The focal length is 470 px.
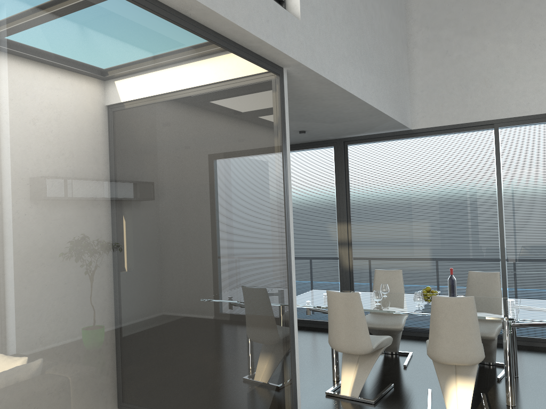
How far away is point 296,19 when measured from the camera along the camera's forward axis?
3.23 m

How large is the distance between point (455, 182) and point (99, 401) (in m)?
5.18

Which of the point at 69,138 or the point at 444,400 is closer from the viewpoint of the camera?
the point at 69,138

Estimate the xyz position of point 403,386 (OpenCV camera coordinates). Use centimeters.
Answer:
(122, 171, 442)

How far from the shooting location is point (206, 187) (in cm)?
251

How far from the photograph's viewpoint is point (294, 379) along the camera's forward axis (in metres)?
3.28

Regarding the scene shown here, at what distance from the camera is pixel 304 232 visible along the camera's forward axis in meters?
6.96

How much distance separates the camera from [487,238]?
576 cm

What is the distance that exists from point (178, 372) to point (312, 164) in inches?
195

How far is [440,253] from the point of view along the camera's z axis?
6.02m

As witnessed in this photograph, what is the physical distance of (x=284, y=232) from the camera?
3.27 meters

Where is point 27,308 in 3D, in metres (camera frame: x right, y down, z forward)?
(-0.83, 0.35, 1.61)

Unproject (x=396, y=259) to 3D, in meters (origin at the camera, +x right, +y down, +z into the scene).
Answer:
(1.65, 0.73, 6.29)

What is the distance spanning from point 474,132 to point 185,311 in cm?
477

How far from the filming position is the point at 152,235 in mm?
2146

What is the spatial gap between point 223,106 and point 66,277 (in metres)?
1.34

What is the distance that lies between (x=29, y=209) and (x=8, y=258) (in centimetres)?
18

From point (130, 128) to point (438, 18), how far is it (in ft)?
17.2

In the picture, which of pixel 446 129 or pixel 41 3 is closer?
pixel 41 3

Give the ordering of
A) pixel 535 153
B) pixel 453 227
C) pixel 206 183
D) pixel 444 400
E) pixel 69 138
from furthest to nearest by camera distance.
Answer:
pixel 453 227, pixel 535 153, pixel 444 400, pixel 206 183, pixel 69 138

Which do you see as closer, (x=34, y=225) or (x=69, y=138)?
(x=34, y=225)

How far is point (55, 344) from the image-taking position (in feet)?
5.55

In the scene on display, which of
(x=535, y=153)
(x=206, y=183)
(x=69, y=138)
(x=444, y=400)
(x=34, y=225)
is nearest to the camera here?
(x=34, y=225)
